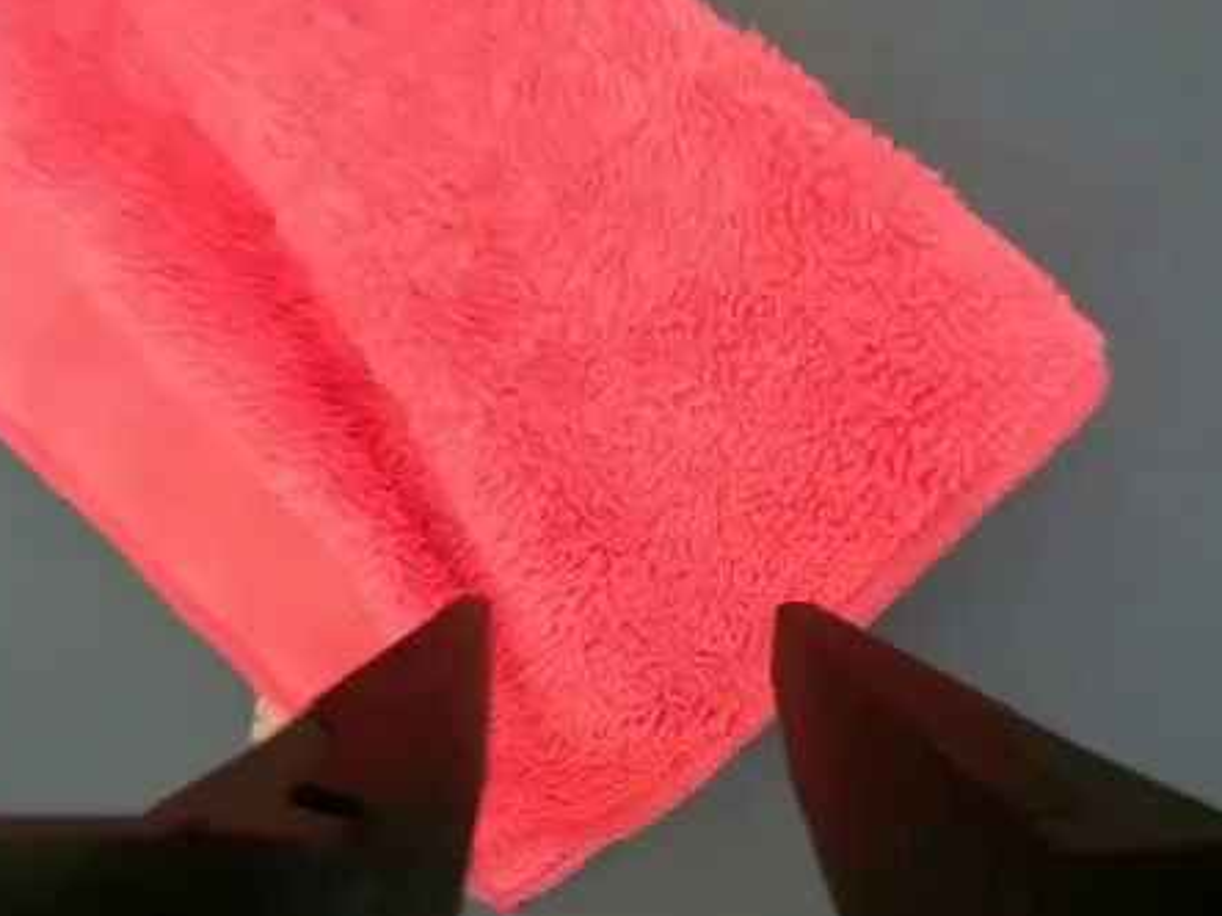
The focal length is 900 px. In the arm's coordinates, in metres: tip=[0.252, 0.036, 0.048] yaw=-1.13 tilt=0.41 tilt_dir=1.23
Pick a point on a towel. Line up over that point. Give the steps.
Towel: pixel (434, 288)
Spot straight below the gripper: (676, 586)
Error right in the picture ~ -0.040 m
Error up in the picture ~ 0.049 m
Picture right, in the arm's axes = (cos(yaw), sin(yaw)) = (cos(-1.13), sin(-1.13)) = (0.427, -0.904)
Picture up, in the arm's axes = (-sin(yaw), cos(yaw)) = (0.904, 0.427)
Move = error right * picture right + error up * picture up = -0.040 * (0.427, -0.904) + 0.049 * (0.904, 0.427) = (0.027, 0.057) m
New position = tip + move = (0.252, 0.036) + (0.027, 0.057) = (0.279, 0.093) m
Distance to move = sqrt(0.027**2 + 0.057**2) = 0.063 m
Lined up to begin with (within 0.02 m)? 0.063 >= 0.02, so no
